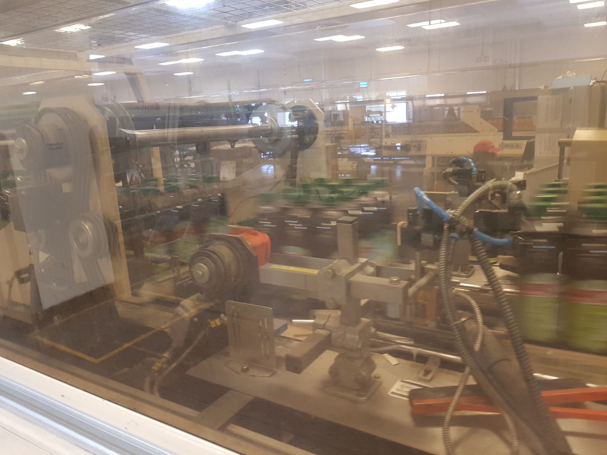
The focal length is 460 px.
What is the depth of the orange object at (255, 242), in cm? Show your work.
Endpoints: (230, 226), (266, 263)
True span ≈ 14.3 cm
Span in the image = √((266 − 230)² + (263 − 226)²) = 52 px
Depth = focal length × true span ÷ span in the image = 460 × 14.3 ÷ 52 = 126.5 cm
